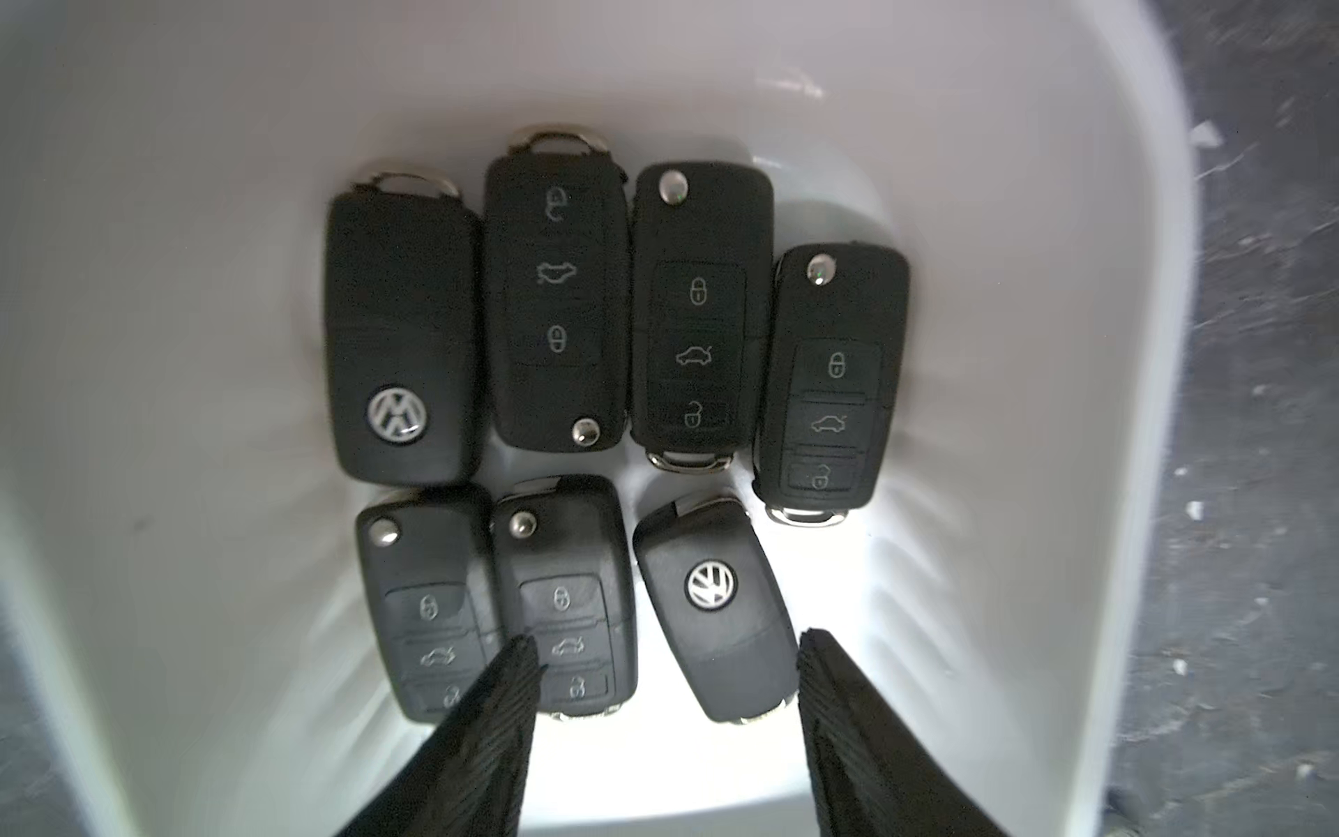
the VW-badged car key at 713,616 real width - 32 mm
